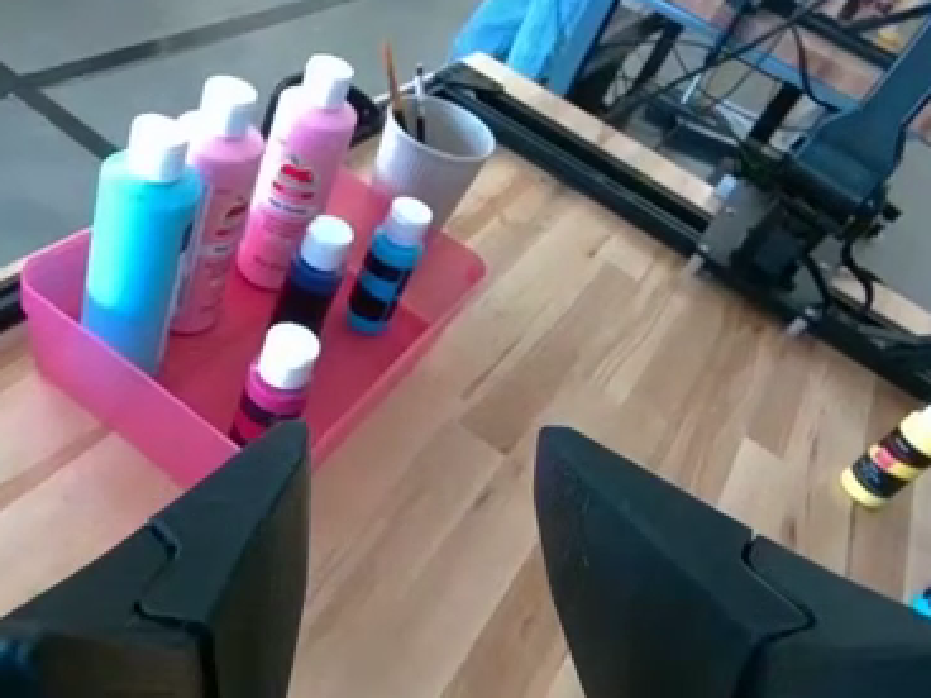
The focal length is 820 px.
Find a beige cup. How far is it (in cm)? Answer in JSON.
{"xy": [428, 170], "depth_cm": 57.9}
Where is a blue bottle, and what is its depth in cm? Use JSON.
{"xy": [147, 203], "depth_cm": 38.8}
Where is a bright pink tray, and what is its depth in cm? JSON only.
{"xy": [170, 413], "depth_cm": 40.8}
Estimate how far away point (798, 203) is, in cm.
73.3
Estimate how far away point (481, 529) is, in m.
0.485
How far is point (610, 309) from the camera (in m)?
0.690
